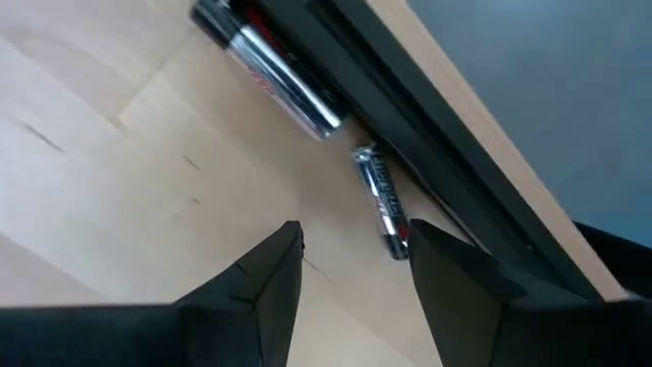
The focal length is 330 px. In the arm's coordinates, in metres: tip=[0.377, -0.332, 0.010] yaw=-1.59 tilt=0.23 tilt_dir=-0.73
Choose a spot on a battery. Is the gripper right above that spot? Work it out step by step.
Battery: pixel (372, 167)
Going straight down, the gripper lands at: (350, 228)
Offset right in the image: about 0.007 m
Offset up in the image: about 0.023 m
Image right, in the arm's axes = (cos(yaw), sin(yaw)) = (cos(-1.59), sin(-1.59)) = (-0.019, -1.000)
Image up, in the arm's axes = (-sin(yaw), cos(yaw)) = (1.000, -0.019)
Move = offset right * image right + offset up * image up = 0.007 * (-0.019, -1.000) + 0.023 * (1.000, -0.019) = (0.023, -0.007) m
Goal = tip + move = (0.377, -0.332) + (0.023, -0.007) = (0.400, -0.339) m
Length of the move = sqrt(0.023^2 + (-0.007)^2) = 0.024 m
Lined up (within 0.02 m)? 0.024 >= 0.02, so no
